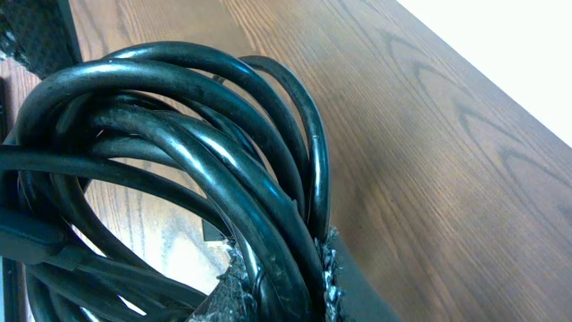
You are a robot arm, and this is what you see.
Prompt: I'm trying to figure out how much farther back the surface at <495, 216> is than the surface at <273, 205>. Any idea? Use centimetres.
Response: 30.8 centimetres

Prompt: Taking the surface at <437, 263> as the reference, how far behind it is the surface at <379, 25> in depth? Use centimetres.
Response: 22.6 centimetres

Prompt: What's the z-distance of the surface at <262, 254> from the camera? Use centimetres.
Response: 7.1 centimetres

Prompt: How far apart, point to point, are the surface at <273, 205> and the surface at <495, 216>? Use centimetres.
Response: 42.6 centimetres

Prompt: Depth to the surface at <468, 228>, please. Use centimetres.
Response: 37.3 centimetres

Prompt: What's the 3D distance the surface at <379, 25> to the surface at <365, 84>? Use centimetres.
Response: 17.1 centimetres

